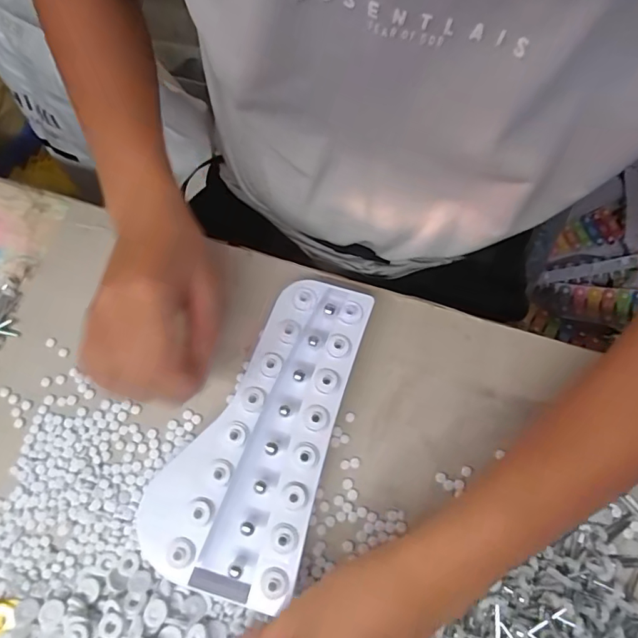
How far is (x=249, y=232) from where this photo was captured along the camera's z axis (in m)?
0.526

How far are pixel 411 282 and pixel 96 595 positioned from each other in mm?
365

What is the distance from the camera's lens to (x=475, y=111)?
0.293 metres

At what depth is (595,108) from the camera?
28.1 centimetres

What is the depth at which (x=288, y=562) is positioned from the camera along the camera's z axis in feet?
1.036

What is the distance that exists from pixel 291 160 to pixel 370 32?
0.124 meters

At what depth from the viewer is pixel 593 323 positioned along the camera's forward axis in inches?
37.59

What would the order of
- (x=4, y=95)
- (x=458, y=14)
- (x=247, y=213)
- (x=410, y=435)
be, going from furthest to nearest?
(x=4, y=95)
(x=247, y=213)
(x=410, y=435)
(x=458, y=14)

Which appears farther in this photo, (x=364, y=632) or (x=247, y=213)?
(x=247, y=213)

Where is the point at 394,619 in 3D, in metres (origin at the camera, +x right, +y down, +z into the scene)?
(0.041, 0.162, 0.258)

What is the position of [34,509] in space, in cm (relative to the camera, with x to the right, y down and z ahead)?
(-21.0, 14.1, 35.4)

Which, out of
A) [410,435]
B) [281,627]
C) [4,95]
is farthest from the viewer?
[4,95]

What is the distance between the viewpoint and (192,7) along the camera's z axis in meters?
0.327

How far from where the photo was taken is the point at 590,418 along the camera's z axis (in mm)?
299

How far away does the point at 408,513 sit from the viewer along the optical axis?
0.353 metres

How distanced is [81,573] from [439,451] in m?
0.275

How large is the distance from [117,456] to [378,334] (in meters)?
0.223

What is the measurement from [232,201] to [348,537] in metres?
0.359

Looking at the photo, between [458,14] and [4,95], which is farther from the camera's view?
[4,95]

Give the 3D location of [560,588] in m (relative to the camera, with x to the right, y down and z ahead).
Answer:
(0.161, 0.179, 0.318)

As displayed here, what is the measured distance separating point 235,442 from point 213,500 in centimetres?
4.1

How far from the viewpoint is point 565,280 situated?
0.973 m
